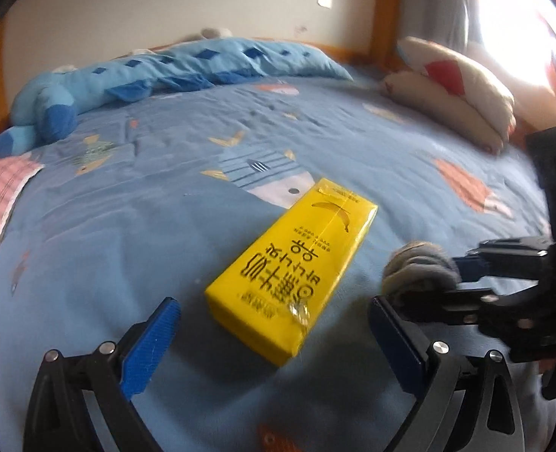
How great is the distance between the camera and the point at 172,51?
0.560 m

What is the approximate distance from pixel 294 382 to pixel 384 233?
14.8 centimetres

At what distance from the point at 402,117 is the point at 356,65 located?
0.861 meters

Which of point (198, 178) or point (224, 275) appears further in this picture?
point (198, 178)

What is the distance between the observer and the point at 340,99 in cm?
61.8

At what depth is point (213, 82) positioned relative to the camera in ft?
2.171

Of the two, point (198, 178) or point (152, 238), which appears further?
point (198, 178)

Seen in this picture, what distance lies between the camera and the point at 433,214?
8.74 inches

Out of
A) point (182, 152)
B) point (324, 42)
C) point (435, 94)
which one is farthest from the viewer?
point (324, 42)

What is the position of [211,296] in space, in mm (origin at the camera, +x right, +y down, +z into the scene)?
(-30, 31, 97)

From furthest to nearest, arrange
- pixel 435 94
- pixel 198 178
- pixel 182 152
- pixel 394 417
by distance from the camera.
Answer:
pixel 435 94 → pixel 182 152 → pixel 198 178 → pixel 394 417

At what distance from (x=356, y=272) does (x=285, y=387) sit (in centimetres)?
9.5

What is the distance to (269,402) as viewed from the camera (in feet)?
0.306

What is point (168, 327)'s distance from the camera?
9.2 centimetres

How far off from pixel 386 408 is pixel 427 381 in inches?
2.40

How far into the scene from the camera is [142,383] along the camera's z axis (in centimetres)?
6.2

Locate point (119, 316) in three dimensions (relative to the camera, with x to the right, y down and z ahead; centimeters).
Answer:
(-10.4, 5.8, 11.7)

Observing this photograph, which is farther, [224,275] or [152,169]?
[152,169]

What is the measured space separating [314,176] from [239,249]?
13.1 centimetres

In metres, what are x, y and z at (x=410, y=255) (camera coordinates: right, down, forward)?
(0.077, 0.017, 0.119)

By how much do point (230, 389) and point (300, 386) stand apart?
3.7 cm

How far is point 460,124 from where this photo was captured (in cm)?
56.6

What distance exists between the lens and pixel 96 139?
369mm
